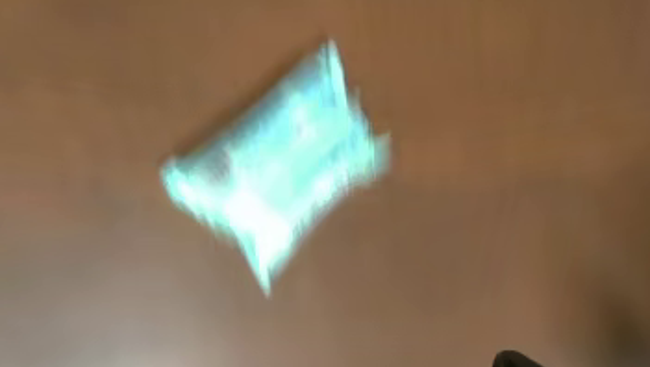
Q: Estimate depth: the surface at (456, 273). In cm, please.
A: 42.9 cm.
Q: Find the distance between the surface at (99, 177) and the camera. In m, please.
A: 0.329 m.
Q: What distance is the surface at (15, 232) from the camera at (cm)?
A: 31.2 cm.
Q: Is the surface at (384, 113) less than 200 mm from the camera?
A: No.
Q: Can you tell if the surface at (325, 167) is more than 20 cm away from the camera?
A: Yes.
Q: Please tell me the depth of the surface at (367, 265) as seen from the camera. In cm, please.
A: 40.1 cm.
